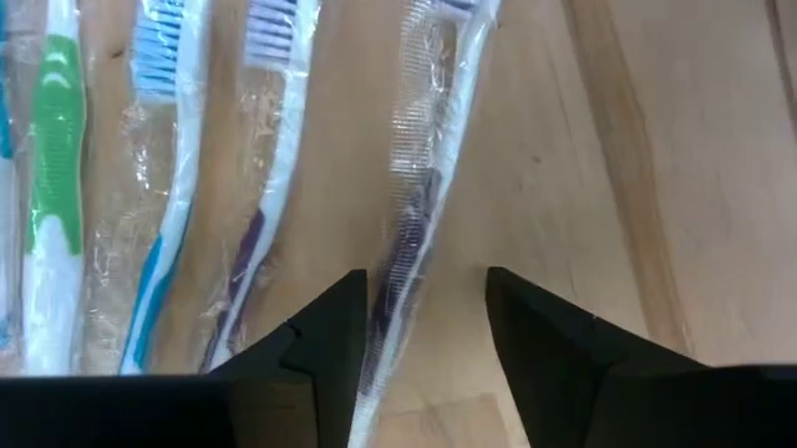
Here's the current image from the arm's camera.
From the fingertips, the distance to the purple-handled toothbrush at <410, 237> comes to 1.6 centimetres.
